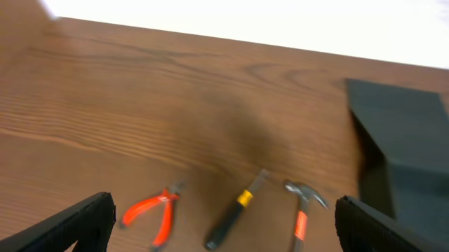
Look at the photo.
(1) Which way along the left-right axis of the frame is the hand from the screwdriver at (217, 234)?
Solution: right
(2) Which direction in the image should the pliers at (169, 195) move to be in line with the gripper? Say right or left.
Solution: right
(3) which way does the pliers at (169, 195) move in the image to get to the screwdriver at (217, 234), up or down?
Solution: down
